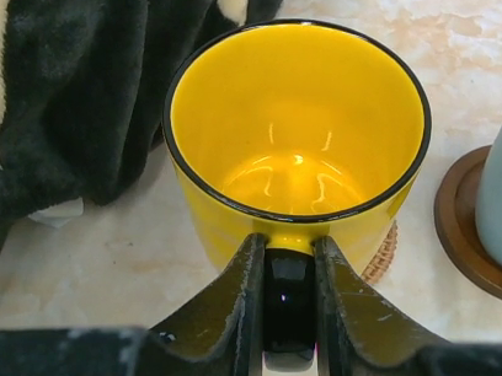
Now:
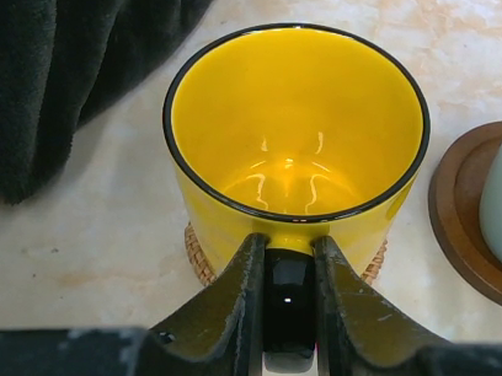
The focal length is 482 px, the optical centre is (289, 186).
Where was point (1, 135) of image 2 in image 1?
[99, 151]
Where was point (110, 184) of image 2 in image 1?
[173, 194]
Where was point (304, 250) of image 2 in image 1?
moved
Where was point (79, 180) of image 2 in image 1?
[149, 190]
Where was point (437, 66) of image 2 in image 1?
[446, 99]
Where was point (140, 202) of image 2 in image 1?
hidden
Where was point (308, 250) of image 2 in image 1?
moved
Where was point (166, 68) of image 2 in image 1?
hidden
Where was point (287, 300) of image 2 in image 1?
moved
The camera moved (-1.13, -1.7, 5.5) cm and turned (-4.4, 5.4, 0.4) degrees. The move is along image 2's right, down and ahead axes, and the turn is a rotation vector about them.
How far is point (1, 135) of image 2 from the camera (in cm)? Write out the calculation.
Same point in image 1: (99, 151)
Lens distortion: small
With the camera's turn undone = (99, 151) rotated by (4.4, -5.4, -0.4) degrees = (42, 113)
Shift in x = 42 - 1 = 41 px
Pixels from centre = 42 - 289 = -247 px
Depth = (focal length * move right - pixels from centre * move ahead) / shift = (482 * (-1.13) - (-247) * 5.5) / 41 = (-544.66 - (-1358.5)) / 41 = 813.84 / 41 = 19.8 cm
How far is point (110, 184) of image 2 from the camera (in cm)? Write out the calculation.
Same point in image 1: (173, 194)
Lens distortion: small
With the camera's turn undone = (173, 194) rotated by (4.4, -5.4, -0.4) degrees = (123, 158)
Shift in y = 158 - 184 = -26 px
Pixels from centre = 158 - 186 = -28 px
Depth = (focal length * move down - pixels from centre * move ahead) / shift = (482 * (-1.7) - (-28) * 5.5) / (-26) = (-819.4 - (-154)) / (-26) = -665.4 / (-26) = 25.6 cm
